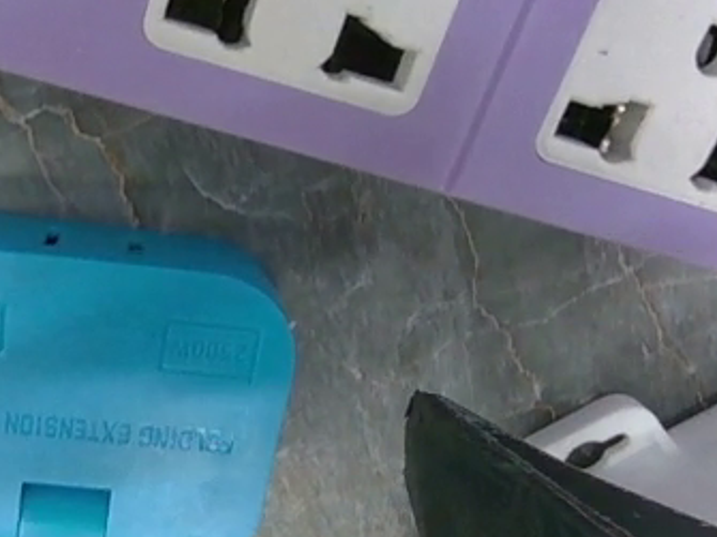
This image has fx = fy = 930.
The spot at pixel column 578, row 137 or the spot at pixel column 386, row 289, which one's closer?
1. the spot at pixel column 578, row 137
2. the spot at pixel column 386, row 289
1
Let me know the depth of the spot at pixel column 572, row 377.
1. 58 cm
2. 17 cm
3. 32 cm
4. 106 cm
2
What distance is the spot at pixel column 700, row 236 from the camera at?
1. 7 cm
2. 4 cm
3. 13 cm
3
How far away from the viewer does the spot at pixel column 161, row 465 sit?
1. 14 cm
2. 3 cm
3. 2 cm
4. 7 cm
1
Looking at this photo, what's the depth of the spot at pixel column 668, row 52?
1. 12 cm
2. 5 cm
1
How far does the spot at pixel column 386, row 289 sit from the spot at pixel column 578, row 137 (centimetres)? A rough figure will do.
5 cm
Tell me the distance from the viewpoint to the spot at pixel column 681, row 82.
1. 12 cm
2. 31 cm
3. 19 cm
1
